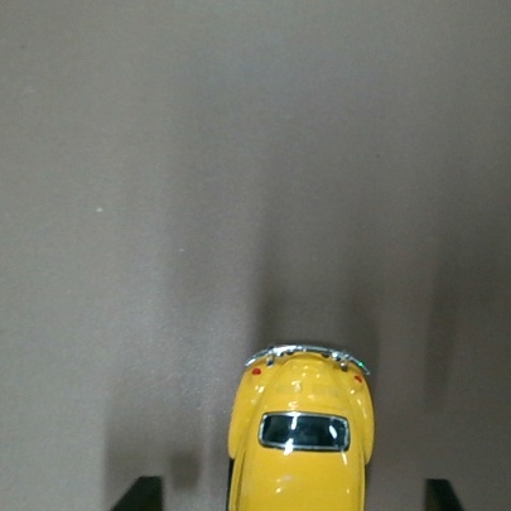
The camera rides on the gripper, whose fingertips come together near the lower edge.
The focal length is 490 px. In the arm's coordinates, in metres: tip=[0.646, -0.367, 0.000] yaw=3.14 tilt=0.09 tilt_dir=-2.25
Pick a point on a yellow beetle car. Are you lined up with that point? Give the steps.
Yellow beetle car: at (295, 486)
Where the gripper would land: (294, 493)
Offset right in the picture ≈ 0.001 m
Offset up in the picture ≈ 0.013 m
Picture right, in the arm's axes = (cos(yaw), sin(yaw)) = (cos(3.14), sin(3.14)) = (-1.000, 0.002)
Picture up, in the arm's axes = (-sin(yaw), cos(yaw)) = (-0.002, -1.000)
Move = offset right · picture right + offset up · picture up = 0.001 · (-1.000, 0.002) + 0.013 · (-0.002, -1.000) = (-0.001, -0.013) m
Goal = tip + move = (0.646, -0.367) + (-0.001, -0.013) = (0.645, -0.380) m
Length of the move = √((-0.001)² + (-0.013)²) = 0.013 m
Lined up (within 0.02 m)? 0.013 < 0.02, so yes
